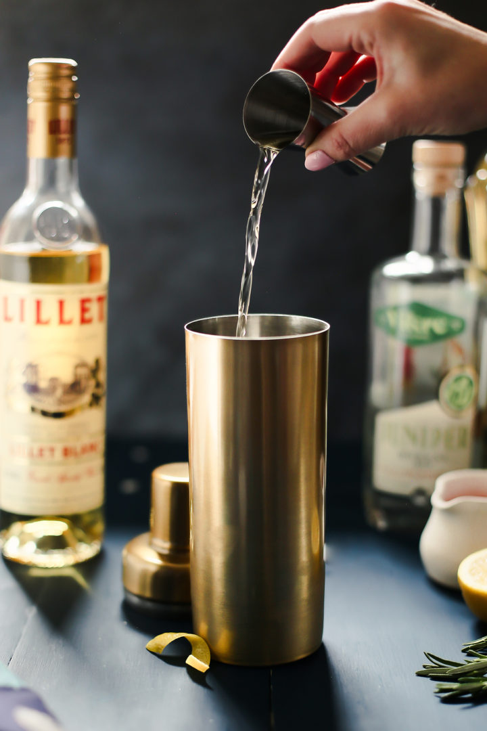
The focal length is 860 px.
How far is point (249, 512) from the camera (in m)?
0.631
